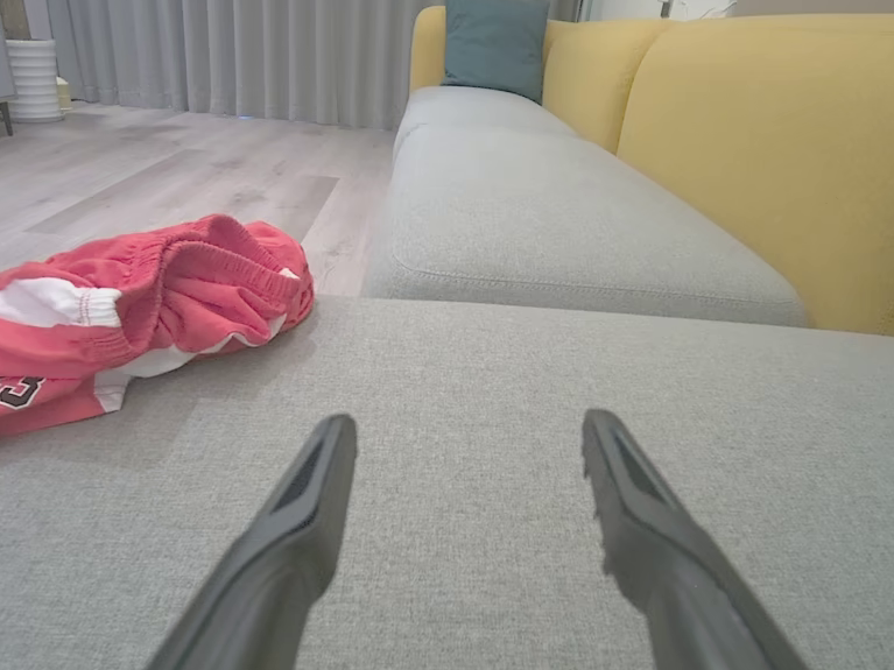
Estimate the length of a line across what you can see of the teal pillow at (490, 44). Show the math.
Real size: about 42.8 cm
Endpoints: (447, 41), (542, 49)
Size in pixels = sqrt((542 - 447)^2 + (49 - 41)^2) = 95 px
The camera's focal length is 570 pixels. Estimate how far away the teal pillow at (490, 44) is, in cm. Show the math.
Depth = focal length * real size / size in pixels = 570 * 42.8 / 95 = 256.8 cm
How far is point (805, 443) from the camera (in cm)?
33.2
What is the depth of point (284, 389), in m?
0.337
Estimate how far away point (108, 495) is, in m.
0.258
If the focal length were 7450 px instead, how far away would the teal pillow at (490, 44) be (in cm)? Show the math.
Depth = focal length * real size / size in pixels = 7450 * 42.8 / 95 = 3356.4 cm
